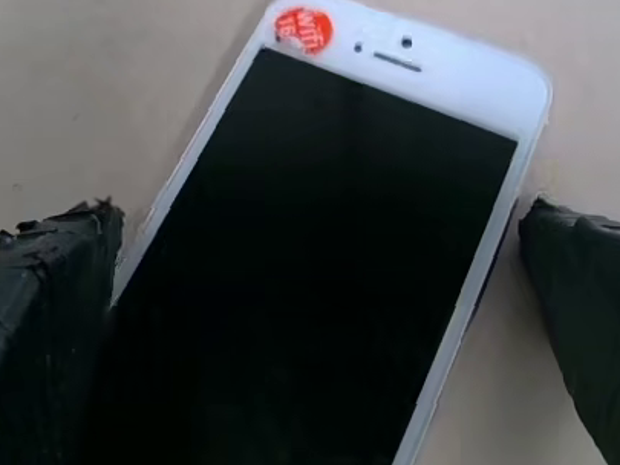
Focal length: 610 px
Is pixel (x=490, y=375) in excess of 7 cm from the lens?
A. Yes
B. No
A
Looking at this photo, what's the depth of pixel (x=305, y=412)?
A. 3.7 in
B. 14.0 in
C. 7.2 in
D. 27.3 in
A
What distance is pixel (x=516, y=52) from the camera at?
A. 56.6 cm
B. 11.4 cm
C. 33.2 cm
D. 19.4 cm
B
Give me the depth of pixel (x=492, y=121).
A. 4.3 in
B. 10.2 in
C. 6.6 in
A
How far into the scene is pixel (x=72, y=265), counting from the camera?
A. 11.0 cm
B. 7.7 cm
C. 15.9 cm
B
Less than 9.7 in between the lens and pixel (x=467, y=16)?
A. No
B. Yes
B
